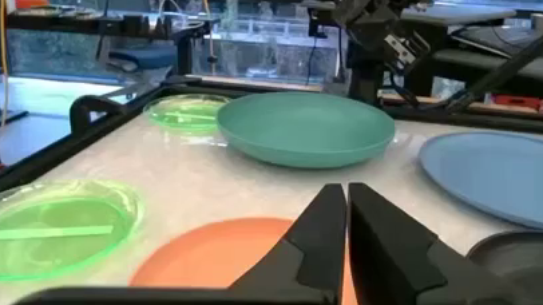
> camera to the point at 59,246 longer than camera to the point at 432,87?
nope
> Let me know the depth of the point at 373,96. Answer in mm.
726 mm
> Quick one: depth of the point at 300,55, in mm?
3282 mm
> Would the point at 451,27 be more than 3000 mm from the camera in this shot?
nope
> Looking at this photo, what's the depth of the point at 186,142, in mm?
619 mm
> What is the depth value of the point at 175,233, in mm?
421 mm
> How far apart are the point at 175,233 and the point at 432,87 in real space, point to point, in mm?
835 mm
